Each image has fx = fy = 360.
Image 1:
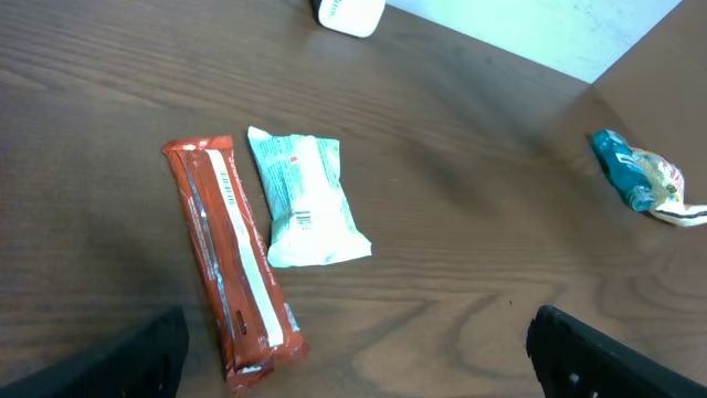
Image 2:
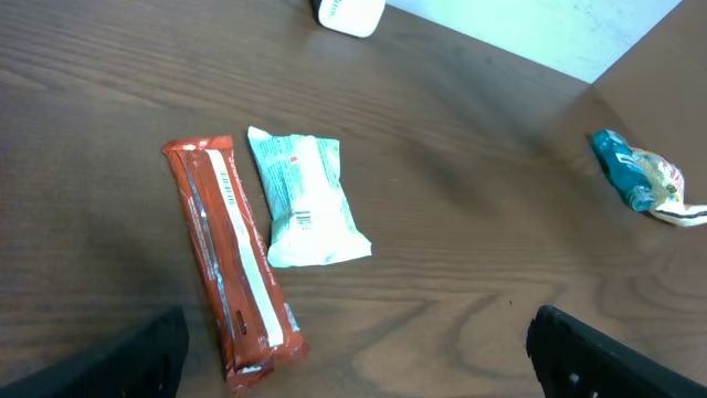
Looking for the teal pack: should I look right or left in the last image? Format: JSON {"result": "right"}
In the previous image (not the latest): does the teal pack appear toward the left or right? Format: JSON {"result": "right"}
